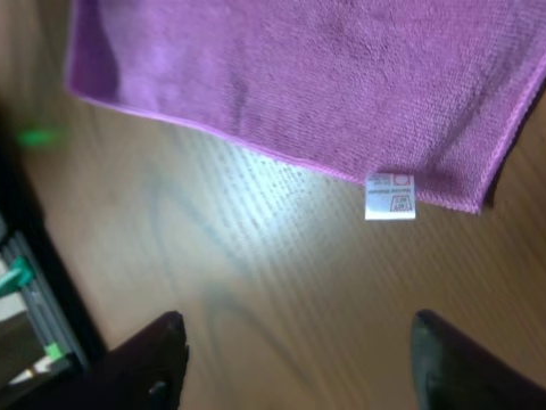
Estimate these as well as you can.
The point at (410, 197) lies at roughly 6.0 in from the camera.
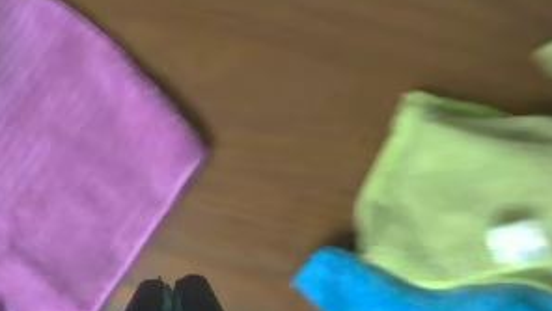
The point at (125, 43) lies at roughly 15.7 in from the camera.
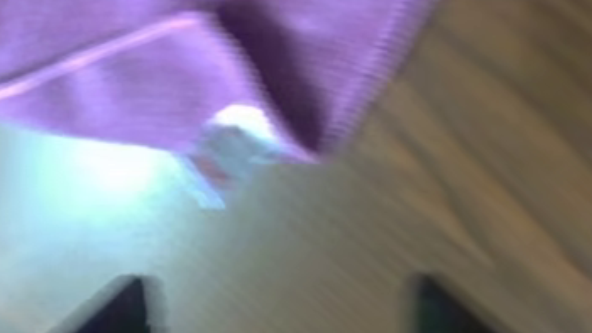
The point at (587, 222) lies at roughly 7.4 in from the camera.
